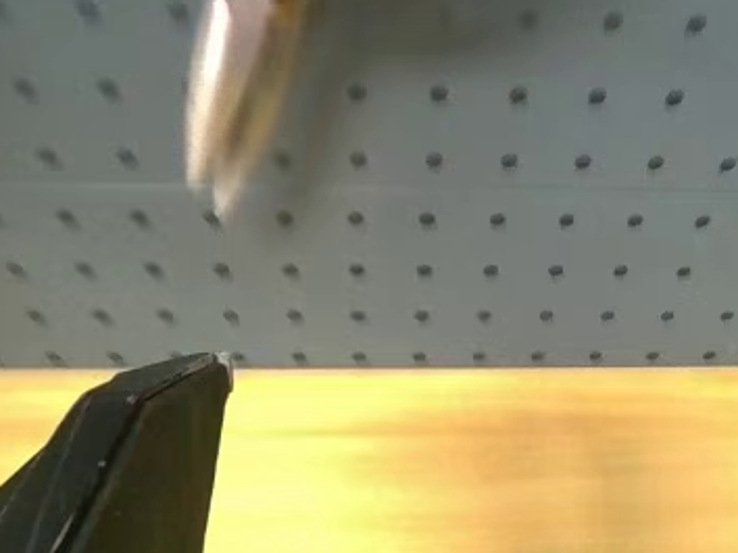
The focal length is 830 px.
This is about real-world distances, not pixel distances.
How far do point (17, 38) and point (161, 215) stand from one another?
0.068m

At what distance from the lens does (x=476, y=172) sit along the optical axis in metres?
0.260

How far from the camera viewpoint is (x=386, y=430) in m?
0.308

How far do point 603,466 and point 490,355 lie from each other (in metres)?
0.061

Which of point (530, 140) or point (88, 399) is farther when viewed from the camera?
point (530, 140)

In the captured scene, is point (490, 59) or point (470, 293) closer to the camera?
point (490, 59)

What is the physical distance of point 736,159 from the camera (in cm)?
25.4

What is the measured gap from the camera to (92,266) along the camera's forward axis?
0.295 metres

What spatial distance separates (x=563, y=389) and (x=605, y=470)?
0.039 meters

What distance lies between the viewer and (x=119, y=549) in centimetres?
7.2

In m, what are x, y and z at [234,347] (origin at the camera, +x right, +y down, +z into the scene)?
(-0.052, 0.028, 0.324)

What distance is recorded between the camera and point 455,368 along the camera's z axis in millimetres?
329

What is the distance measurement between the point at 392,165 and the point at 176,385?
17.9cm

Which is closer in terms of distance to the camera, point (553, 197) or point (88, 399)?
point (88, 399)

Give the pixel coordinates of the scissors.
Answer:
(236, 76)

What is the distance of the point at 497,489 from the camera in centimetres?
28.9

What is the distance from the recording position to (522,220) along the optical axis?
0.898ft

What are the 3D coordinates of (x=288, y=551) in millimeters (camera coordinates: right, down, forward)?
(-27, 93, 275)
